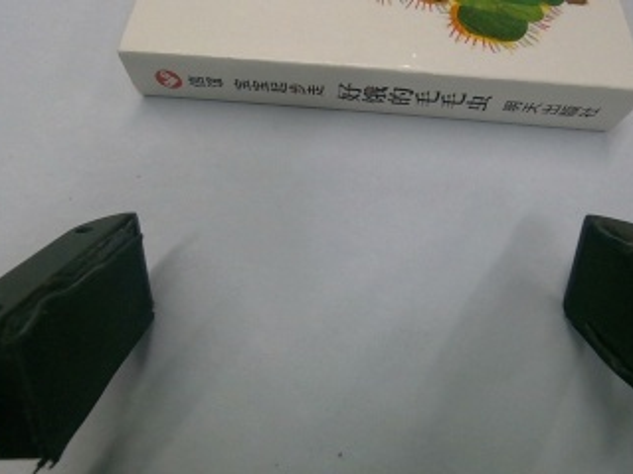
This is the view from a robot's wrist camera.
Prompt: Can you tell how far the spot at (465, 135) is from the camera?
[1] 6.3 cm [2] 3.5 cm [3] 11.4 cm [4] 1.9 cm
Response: [3] 11.4 cm

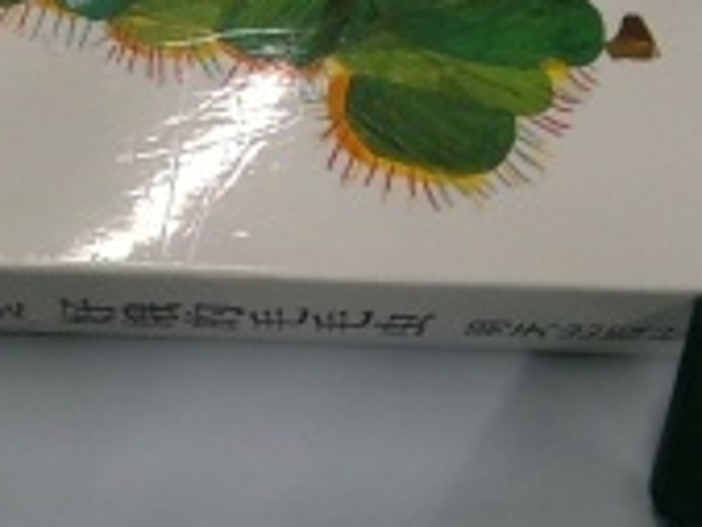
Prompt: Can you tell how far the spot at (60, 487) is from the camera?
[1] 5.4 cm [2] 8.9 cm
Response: [2] 8.9 cm

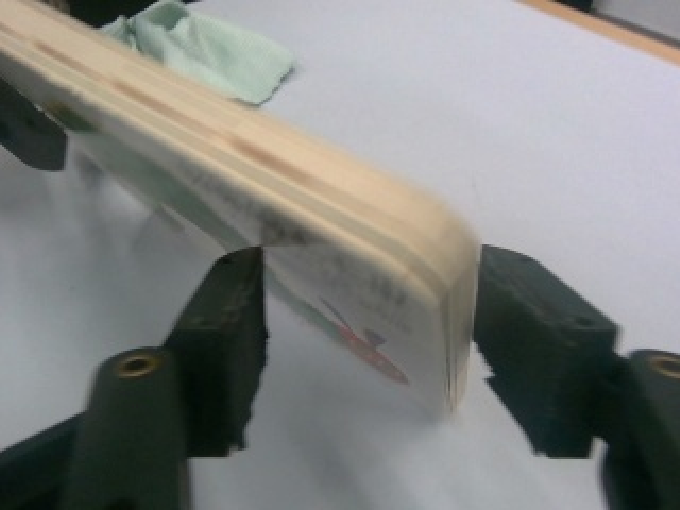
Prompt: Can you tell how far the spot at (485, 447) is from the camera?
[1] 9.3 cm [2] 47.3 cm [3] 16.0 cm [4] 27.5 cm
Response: [3] 16.0 cm

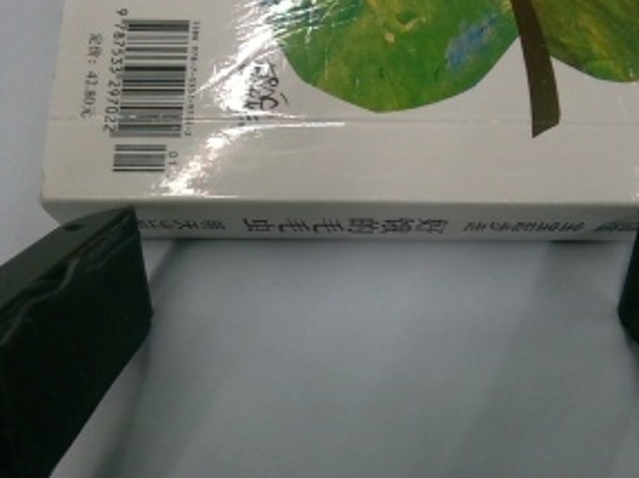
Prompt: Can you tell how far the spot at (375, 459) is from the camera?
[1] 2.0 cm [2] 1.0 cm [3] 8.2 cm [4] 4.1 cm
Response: [3] 8.2 cm

